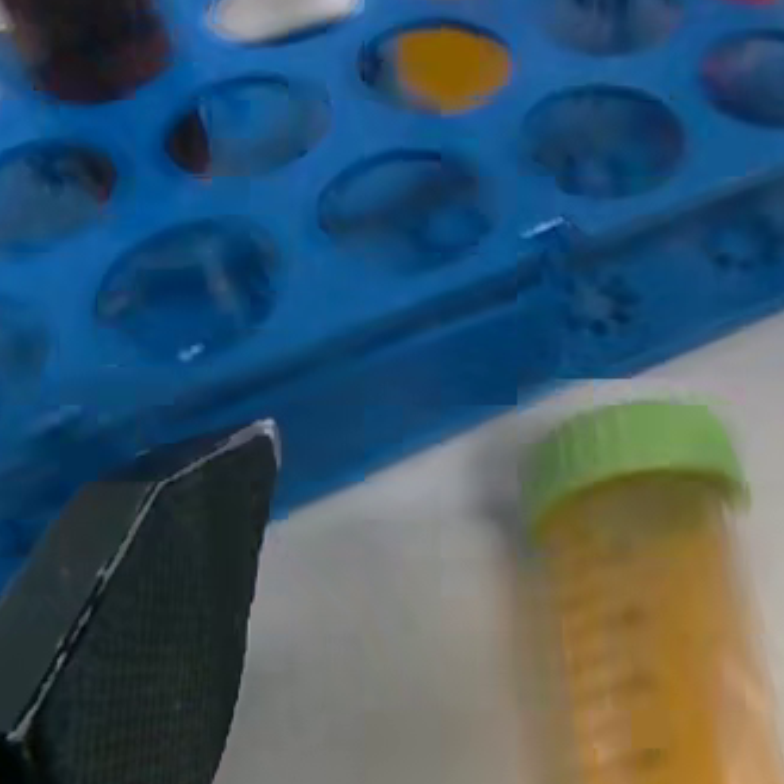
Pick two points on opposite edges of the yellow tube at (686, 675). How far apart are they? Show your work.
True size: about 2.9 cm
Opposite edges: (566, 692), (758, 666)
Size in the image = sqrt((758 - 566)^2 + (692 - 666)^2) = 194 px
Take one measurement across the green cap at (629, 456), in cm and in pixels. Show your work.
True size: about 3.3 cm
Opposite edges: (530, 469), (731, 444)
Size in the image = sqrt((731 - 530)^2 + (469 - 444)^2) = 203 px
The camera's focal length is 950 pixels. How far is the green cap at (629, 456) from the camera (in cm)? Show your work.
Distance = focal length * true size / size in the image = 950 * 3.3 / 203 = 15.4 cm
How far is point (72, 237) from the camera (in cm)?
15.5
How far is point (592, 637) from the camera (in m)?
0.146
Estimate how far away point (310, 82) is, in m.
0.175
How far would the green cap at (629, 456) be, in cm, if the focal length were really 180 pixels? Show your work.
Distance = focal length * true size / size in the image = 180 * 3.3 / 203 = 2.9 cm
